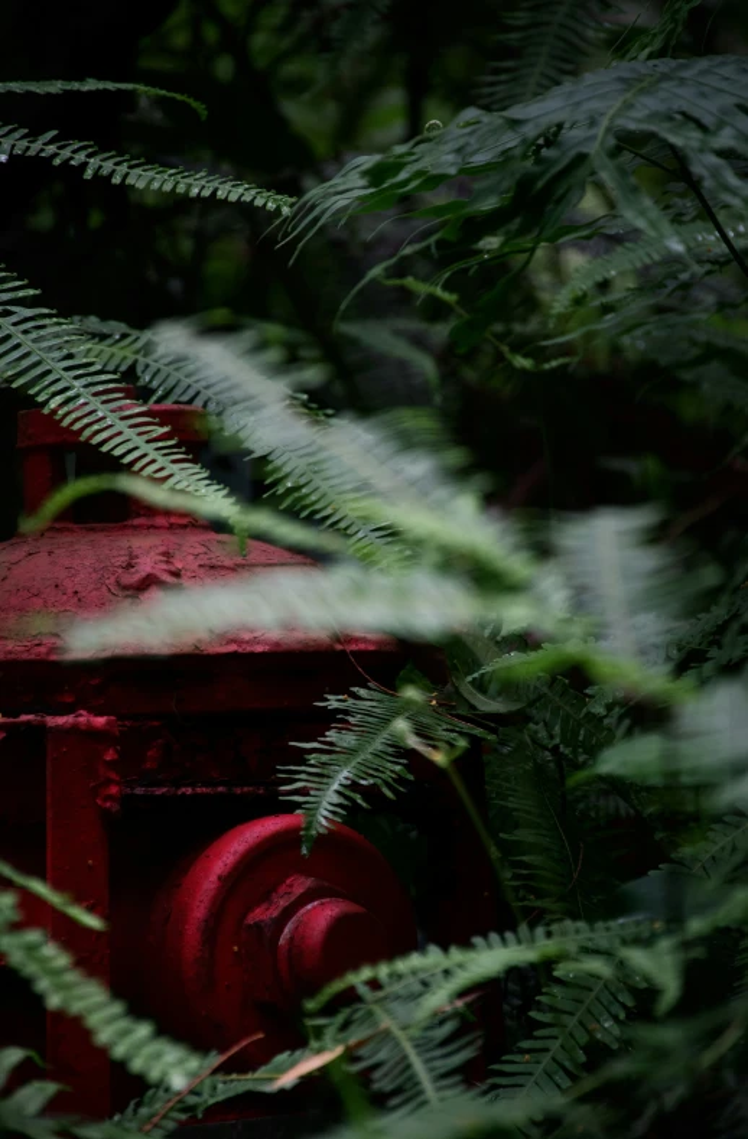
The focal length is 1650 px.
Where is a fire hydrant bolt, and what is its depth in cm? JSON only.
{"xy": [328, 944], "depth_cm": 74.6}
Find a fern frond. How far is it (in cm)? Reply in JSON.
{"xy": [293, 608], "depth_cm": 66.9}
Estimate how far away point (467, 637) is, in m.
0.831
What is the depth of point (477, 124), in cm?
79.8
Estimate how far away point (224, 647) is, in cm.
79.9
